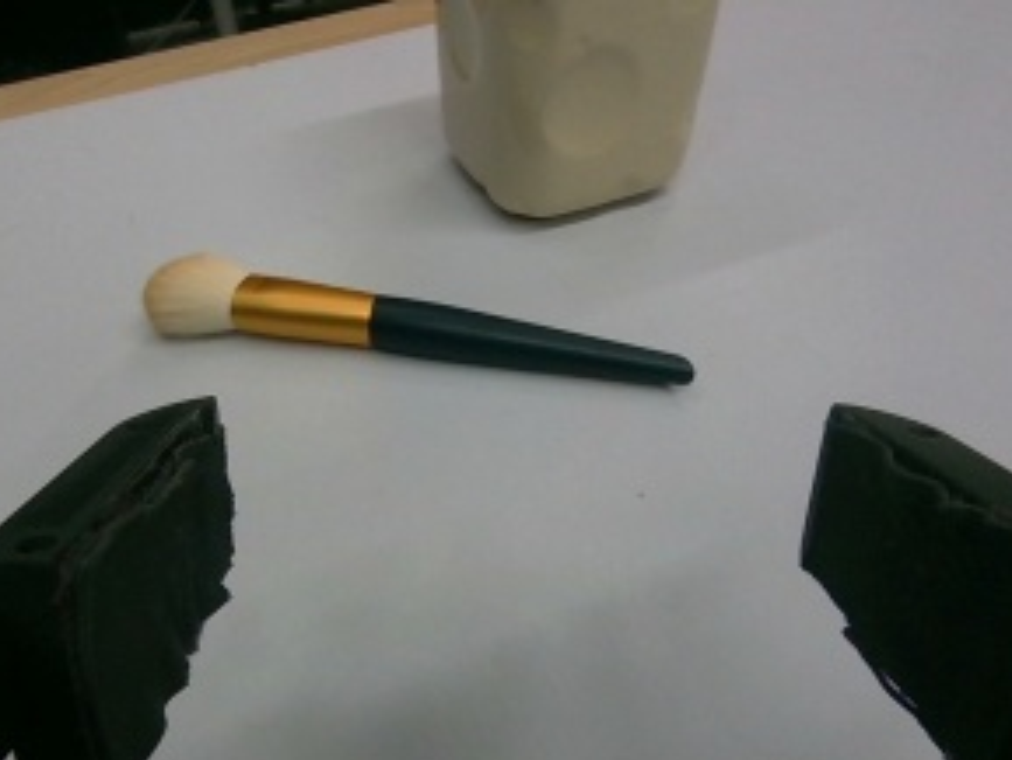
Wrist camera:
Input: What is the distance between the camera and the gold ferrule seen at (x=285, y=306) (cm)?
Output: 24.3
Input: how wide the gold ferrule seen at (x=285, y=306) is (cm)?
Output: 2.0
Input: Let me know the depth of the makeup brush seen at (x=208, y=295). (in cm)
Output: 24.4
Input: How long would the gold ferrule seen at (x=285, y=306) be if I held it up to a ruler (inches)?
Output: 1.8
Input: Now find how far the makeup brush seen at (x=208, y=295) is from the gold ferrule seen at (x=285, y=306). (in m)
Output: 0.025
